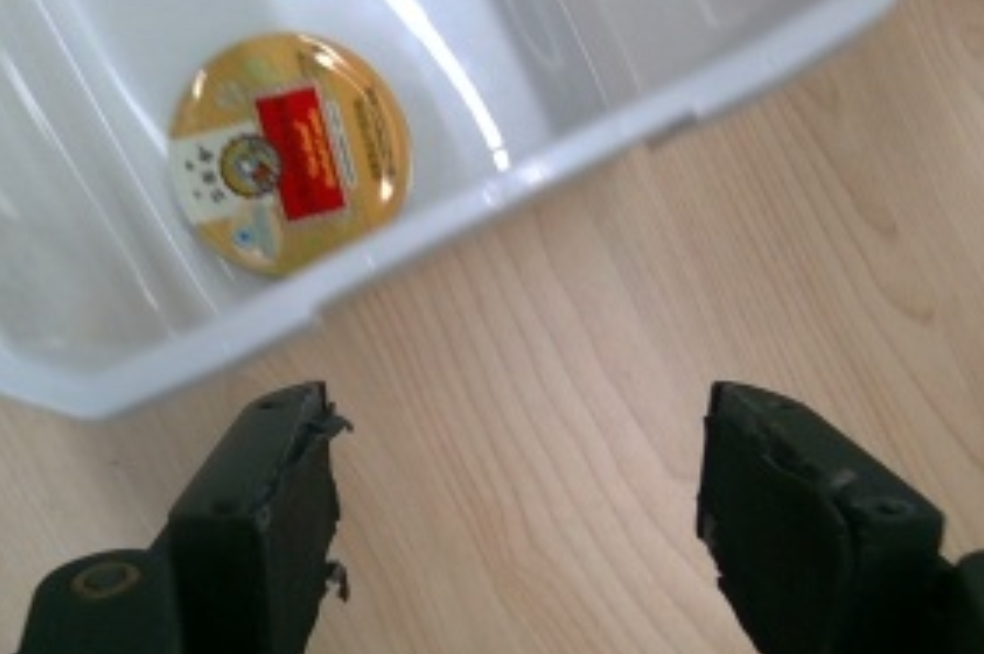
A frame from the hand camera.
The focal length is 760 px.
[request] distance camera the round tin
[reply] About 0.219m
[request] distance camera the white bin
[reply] About 0.242m
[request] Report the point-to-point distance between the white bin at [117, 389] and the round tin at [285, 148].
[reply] About 0.094m
